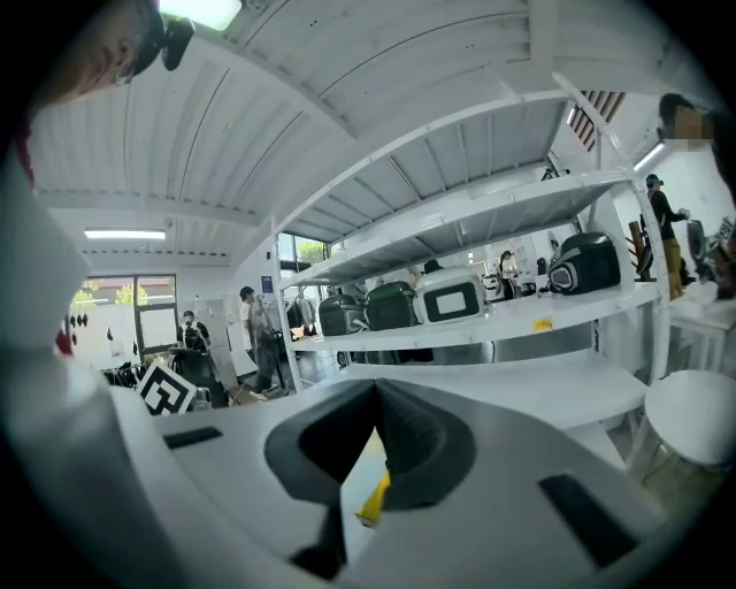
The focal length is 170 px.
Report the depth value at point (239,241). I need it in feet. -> 9.5 feet
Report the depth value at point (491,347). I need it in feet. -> 7.2 feet
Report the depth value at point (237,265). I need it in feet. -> 11.2 feet
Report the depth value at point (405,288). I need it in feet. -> 3.0 feet
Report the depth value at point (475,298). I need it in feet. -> 2.3 feet
